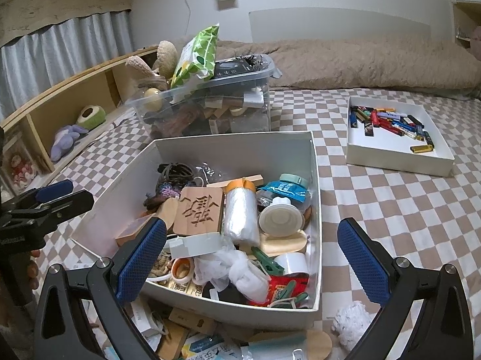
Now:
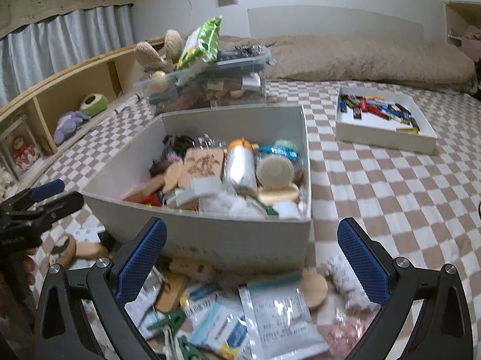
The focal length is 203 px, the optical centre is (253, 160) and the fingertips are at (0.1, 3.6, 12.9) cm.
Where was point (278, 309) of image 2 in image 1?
out of view
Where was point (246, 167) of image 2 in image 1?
[247, 216]
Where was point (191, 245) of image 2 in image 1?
[189, 306]
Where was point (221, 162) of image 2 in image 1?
[219, 206]
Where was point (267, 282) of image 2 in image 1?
[270, 342]
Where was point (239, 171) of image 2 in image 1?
[239, 222]
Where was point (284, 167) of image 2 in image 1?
[290, 215]
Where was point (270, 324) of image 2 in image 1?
out of view
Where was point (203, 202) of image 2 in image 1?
[199, 263]
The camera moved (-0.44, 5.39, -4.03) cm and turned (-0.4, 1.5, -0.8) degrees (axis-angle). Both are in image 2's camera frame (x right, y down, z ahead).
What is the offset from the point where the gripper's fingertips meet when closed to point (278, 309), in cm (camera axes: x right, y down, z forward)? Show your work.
In image 1: out of view, so can't triangulate
Depth by eye ≈ 15.1 cm
Right of the camera ≈ 2.4 cm
Down from the camera ≈ 14.0 cm
Offset = (right, down, depth) - fingertips = (2.4, 14.0, 15.1) - (0.1, 3.6, 12.9) = (2.3, 10.4, 2.2) cm
Would the fingertips close on that exact spot? no
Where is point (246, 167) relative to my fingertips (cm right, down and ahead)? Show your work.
In image 1: (247, 216)
Lens distortion: small
Without the rotation = (247, 216) rotated by (0.4, -1.5, 0.8) degrees = (241, 214)
Disparity in y = 214 - 167 = 47 px
Pixels from centre = 214 - 160 = 54 px
Depth = (focal length × move down - pixels from centre × move ahead) / disparity = (203 × 5.39 - 54 × (-4.03)) / 47 = (1094.17 - (-217.62)) / 47 = 1311.79 / 47 = 27.9 cm
Right of the camera = (x - centre x) × depth / focal length = (246 - 253) × 27.9 / 203 = -1.0 cm
Down from the camera = (y - centre y) × depth / focal length = (167 - 160) × 27.9 / 203 = 1.0 cm
Offset = (right, down, depth) - fingertips = (-1.0, 1.0, 27.9) - (0.1, 3.6, 12.9) = (-1.1, -2.6, 15.0) cm
Would the fingertips close on that exact spot? no
